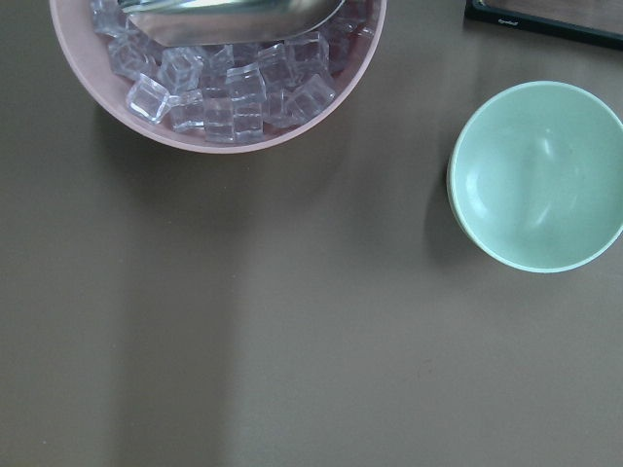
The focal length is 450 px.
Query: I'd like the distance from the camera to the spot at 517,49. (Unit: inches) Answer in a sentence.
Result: The spot at 517,49 is at a depth of 14.7 inches.
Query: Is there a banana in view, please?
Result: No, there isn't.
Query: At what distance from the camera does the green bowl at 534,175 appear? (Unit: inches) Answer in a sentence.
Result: Relative to the camera, the green bowl at 534,175 sits at a depth of 14.4 inches.
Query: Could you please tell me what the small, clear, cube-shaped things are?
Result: They look like ice cubes, possibly plastic ones.
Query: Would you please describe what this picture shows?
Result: A grey-brown surface holds a pink bowl of clear cubes with a shiny metal object over it, an empty pale green bowl, and part of a dark-edged object in the top right corner.
